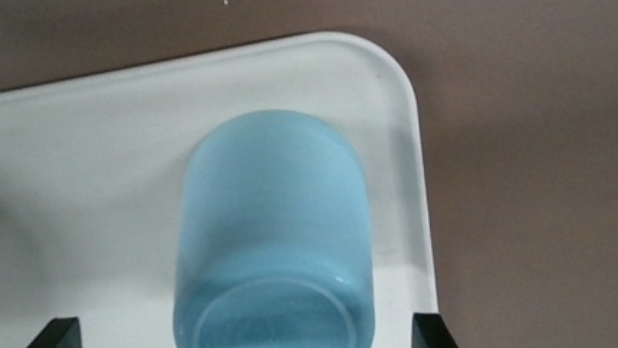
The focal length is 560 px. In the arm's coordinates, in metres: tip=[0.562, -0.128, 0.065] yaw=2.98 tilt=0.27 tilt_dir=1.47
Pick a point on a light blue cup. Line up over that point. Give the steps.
Light blue cup: at (278, 259)
Spot straight below the gripper: (249, 326)
Error right in the image ≈ 0.009 m
Error up in the image ≈ 0.028 m
Image right, in the arm's axes = (cos(yaw), sin(yaw)) = (cos(2.98), sin(2.98)) = (-0.987, 0.161)
Image up, in the arm's axes = (-sin(yaw), cos(yaw)) = (-0.161, -0.987)
Move = error right · image right + error up · image up = 0.009 · (-0.987, 0.161) + 0.028 · (-0.161, -0.987) = (-0.013, -0.026) m
New position = tip + move = (0.562, -0.128) + (-0.013, -0.026) = (0.549, -0.154) m
Length of the move = √((-0.013)² + (-0.026)²) = 0.029 m
Lined up before the move (within 0.02 m)? 0.029 ≥ 0.02, so no
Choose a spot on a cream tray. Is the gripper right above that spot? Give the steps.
Cream tray: at (107, 151)
Spot straight below the gripper: (249, 326)
Error right in the image ≈ -0.059 m
Error up in the image ≈ 0.025 m
Image right, in the arm's axes = (cos(yaw), sin(yaw)) = (cos(2.98), sin(2.98)) = (-0.987, 0.161)
Image up, in the arm's axes = (-sin(yaw), cos(yaw)) = (-0.161, -0.987)
Move = error right · image right + error up · image up = -0.059 · (-0.987, 0.161) + 0.025 · (-0.161, -0.987) = (0.054, -0.034) m
New position = tip + move = (0.562, -0.128) + (0.054, -0.034) = (0.616, -0.162) m
Length of the move = √(0.054² + (-0.034)²) = 0.064 m
Lined up (within 0.02 m)? 0.064 ≥ 0.02, so no
